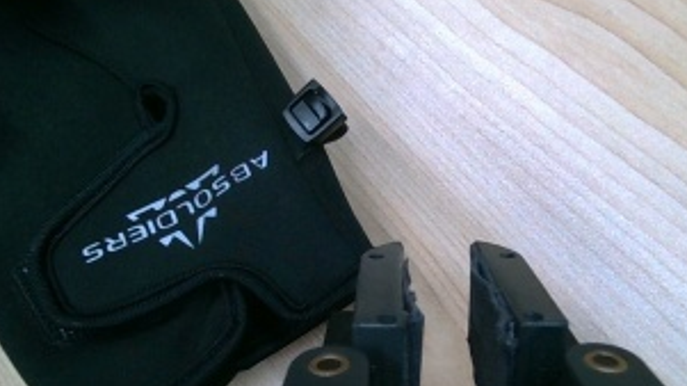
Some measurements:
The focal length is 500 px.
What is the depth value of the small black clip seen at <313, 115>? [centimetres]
12.5 centimetres.

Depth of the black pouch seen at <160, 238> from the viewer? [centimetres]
11.3 centimetres.

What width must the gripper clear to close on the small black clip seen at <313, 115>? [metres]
0.014 metres.

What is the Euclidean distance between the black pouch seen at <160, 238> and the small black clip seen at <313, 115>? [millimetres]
47 millimetres.

